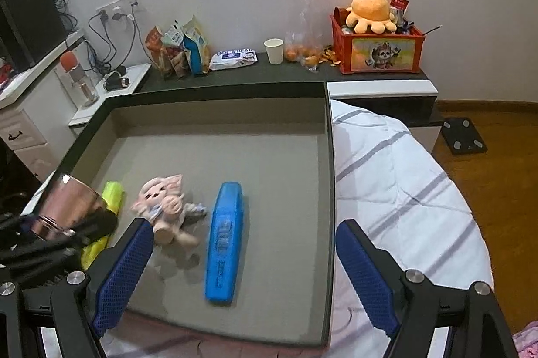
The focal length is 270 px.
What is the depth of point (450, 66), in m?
1.002
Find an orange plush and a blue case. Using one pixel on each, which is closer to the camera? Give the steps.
Orange plush: pixel (370, 10), depth ≈ 75.3 cm
Blue case: pixel (224, 241), depth ≈ 20.3 cm
Depths: 20.3 < 75.3
Closer: blue case
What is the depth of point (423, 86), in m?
0.791
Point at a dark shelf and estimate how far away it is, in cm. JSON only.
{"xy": [230, 75], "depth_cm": 102.3}
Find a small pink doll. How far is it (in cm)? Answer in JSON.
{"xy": [165, 207], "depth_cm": 18.8}
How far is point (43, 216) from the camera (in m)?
0.156
